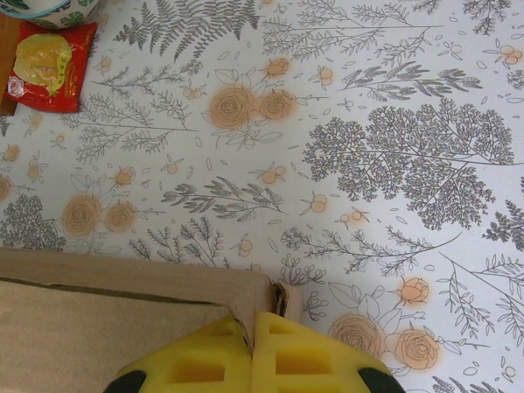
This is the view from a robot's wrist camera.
Toward the red snack packet, the bowl at column 52, row 10 must move in the image in this vertical direction: down.
The gripper backs away from the bowl at column 52, row 10 by moving to the right.
On the horizontal axis of the image, the red snack packet is positioned relative to the gripper on the left.
